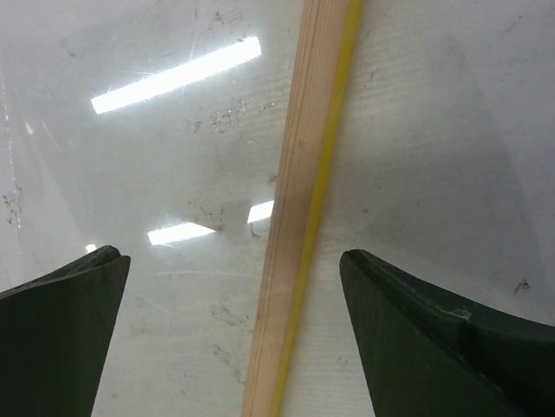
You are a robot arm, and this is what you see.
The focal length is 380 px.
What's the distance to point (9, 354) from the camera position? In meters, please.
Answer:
0.070 meters
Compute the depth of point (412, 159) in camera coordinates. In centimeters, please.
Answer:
15.2 centimeters
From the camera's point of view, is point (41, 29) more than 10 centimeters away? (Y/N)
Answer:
Y
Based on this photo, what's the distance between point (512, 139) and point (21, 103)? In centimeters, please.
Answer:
25.9 centimeters
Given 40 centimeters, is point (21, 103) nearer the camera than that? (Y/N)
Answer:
Y
